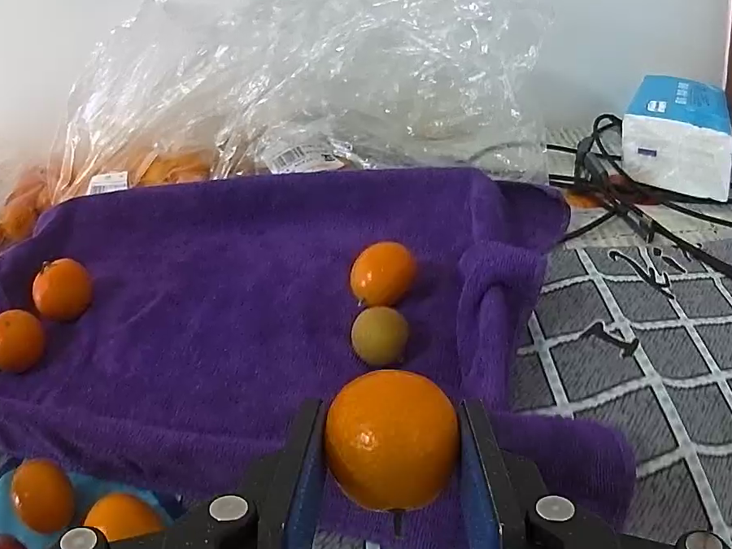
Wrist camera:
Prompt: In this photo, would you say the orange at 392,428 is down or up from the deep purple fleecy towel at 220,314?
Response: Down

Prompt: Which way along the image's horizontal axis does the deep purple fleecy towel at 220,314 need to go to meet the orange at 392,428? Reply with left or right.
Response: Right

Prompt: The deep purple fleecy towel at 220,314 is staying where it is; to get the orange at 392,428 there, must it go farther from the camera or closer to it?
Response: Farther

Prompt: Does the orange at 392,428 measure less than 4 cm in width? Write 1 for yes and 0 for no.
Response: 1

